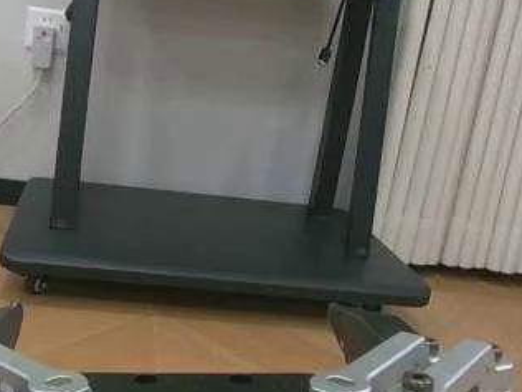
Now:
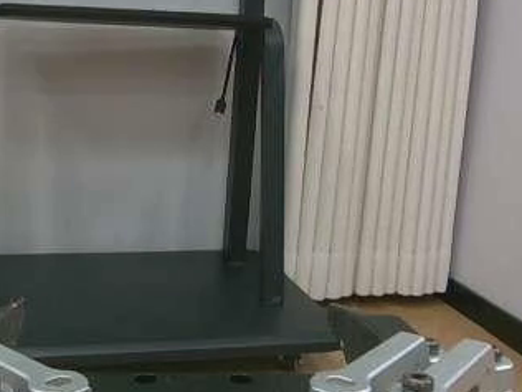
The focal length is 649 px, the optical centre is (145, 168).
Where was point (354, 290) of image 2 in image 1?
[440, 259]
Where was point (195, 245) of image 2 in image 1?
[281, 196]
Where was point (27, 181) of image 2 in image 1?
[122, 114]
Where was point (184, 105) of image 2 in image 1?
[285, 54]
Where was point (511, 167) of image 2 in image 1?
out of view
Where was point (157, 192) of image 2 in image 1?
[248, 140]
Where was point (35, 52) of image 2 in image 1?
out of view
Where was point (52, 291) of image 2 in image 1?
[138, 219]
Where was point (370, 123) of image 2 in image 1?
[480, 89]
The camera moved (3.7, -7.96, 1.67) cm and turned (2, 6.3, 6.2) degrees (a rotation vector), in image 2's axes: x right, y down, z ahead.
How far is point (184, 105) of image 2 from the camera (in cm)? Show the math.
Match in image 1: (285, 54)
Lens distortion: small
With the camera's turn undone = (285, 54) rotated by (-2, -6.3, -6.2) degrees = (200, 69)
Parallax in y = 69 - 105 = -36 px
Pixels from centre = 69 - 168 = -99 px
Depth = (focal length · move down - pixels from centre · move ahead) / parallax = (649 · (-7.96) - (-99) · 1.67) / (-36) = (-5166.04 - (-165.33)) / (-36) = -5000.71 / (-36) = 138.9 cm
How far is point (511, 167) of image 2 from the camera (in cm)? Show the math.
Match in image 1: out of view, so can't triangulate
Estimated depth ≈ 125.2 cm
